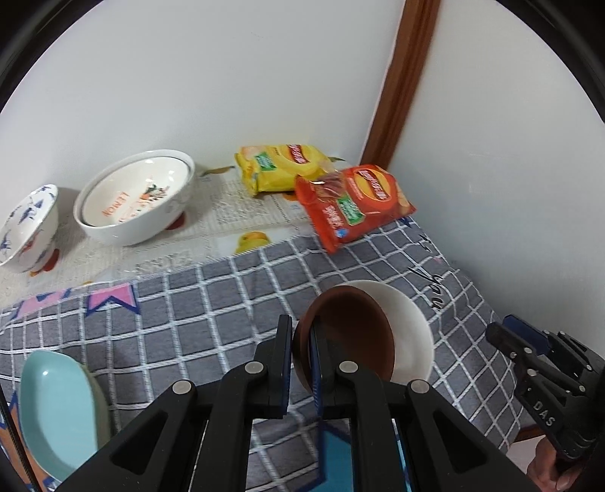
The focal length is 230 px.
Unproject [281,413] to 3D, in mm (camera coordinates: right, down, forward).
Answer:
(-6, 49, 65)

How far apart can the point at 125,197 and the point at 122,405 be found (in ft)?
1.033

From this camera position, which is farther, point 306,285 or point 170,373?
point 306,285

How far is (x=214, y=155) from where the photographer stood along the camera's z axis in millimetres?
391

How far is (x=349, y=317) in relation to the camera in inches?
5.38

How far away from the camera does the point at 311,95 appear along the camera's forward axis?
1.244 ft

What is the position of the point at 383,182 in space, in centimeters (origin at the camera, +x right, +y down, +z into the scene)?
(13.5, -12.9, 33.8)

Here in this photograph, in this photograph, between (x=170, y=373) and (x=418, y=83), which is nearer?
(x=170, y=373)

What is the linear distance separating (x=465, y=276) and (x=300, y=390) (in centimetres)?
32.8

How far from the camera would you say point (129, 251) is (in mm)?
258

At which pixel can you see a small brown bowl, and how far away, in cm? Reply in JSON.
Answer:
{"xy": [351, 333], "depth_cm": 13.7}

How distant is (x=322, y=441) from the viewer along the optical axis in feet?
0.547

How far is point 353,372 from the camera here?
0.243 feet

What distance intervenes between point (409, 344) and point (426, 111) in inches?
19.38

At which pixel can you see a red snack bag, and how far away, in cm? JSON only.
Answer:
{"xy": [351, 204], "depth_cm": 30.6}

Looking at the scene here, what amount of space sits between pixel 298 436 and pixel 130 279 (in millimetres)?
249

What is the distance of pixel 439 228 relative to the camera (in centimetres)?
46.9

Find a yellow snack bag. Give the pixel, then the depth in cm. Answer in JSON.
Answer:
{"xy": [280, 166], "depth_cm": 34.7}

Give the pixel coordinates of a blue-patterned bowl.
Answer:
[28,226]

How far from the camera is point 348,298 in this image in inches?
5.10

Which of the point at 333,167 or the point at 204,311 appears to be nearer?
the point at 204,311
